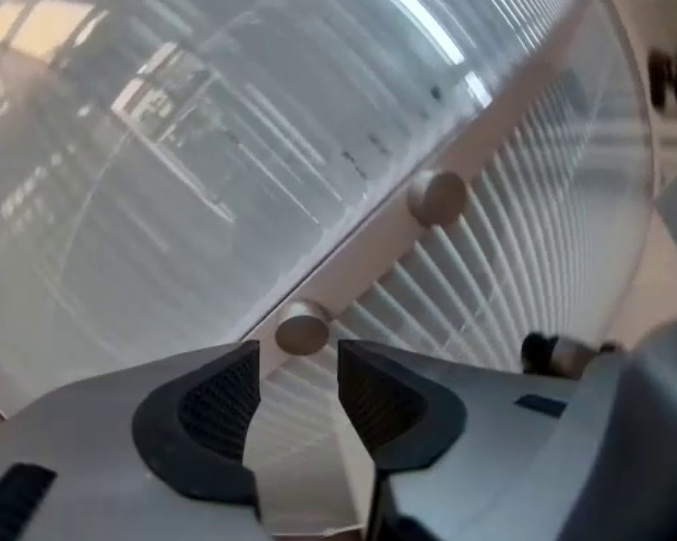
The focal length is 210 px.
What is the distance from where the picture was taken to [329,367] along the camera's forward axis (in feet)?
0.666

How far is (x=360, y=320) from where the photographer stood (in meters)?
0.190

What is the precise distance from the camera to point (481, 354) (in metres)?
0.274

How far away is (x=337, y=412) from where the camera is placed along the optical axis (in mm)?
242

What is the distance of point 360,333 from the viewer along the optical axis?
0.643 ft

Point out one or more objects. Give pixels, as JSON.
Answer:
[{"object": "pale frame bar", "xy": [507, 112]}]
